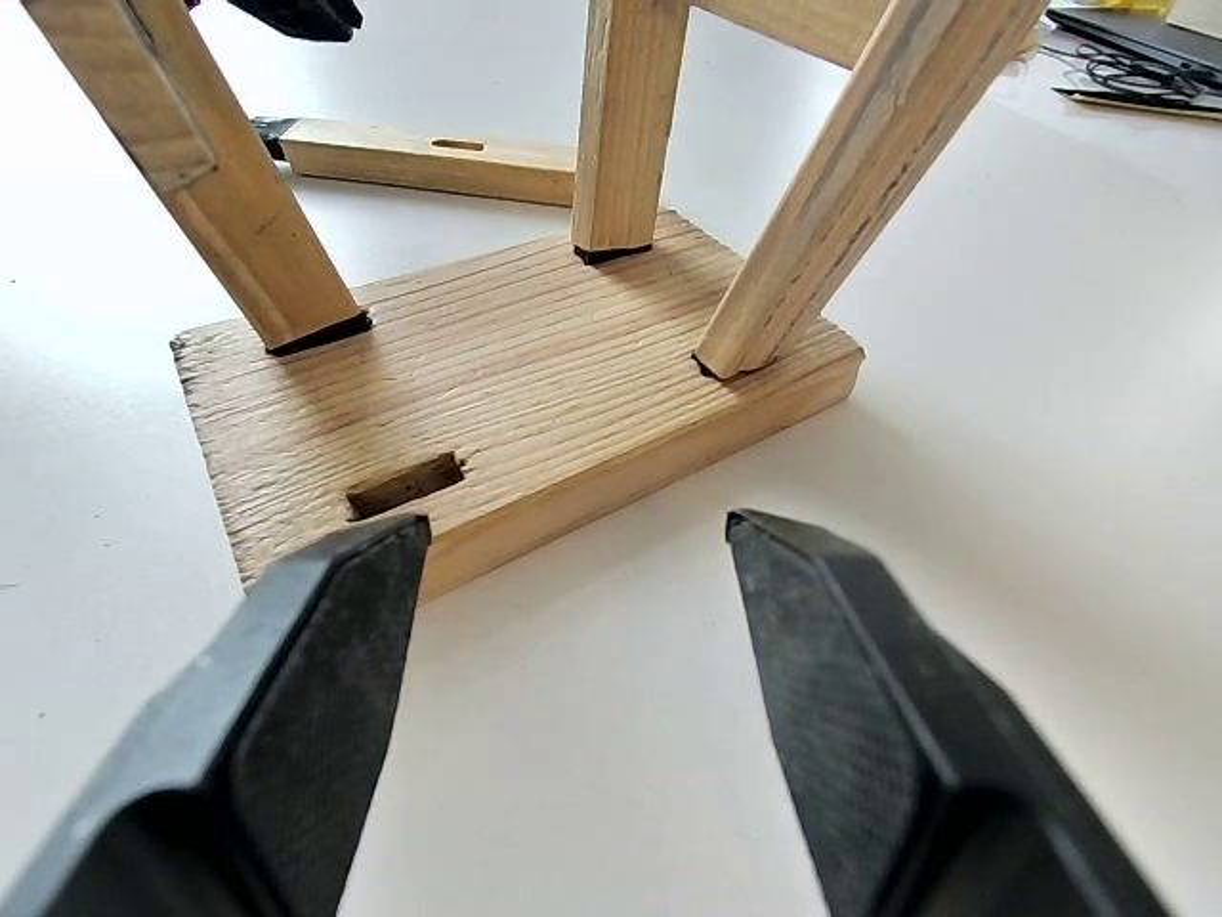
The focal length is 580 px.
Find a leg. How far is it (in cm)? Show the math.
Location: (821, 237)
Edge pixels: (817, 142), (900, 204)
Size in the image = √((900 - 817)² + (204 - 142)²) = 104 px
Real size ≈ 2.7 cm
Depth = focal length · real size / size in the image = 580 · 2.7 / 104 = 15.1 cm
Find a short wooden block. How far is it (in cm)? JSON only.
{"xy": [524, 390], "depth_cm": 19.4}
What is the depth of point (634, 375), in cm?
19.9
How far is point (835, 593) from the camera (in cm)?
6.7
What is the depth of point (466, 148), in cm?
32.1
